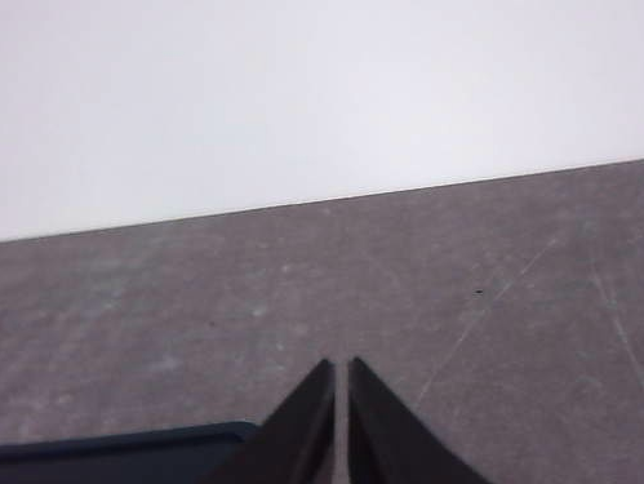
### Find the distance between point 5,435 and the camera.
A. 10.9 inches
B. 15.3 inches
B

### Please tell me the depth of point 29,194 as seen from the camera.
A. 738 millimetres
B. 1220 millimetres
A

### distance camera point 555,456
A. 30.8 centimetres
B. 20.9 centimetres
A

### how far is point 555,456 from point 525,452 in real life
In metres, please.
0.015 metres

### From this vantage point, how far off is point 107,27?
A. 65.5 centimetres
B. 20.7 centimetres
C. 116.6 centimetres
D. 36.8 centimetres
A

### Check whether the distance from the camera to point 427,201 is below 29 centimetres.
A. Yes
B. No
B

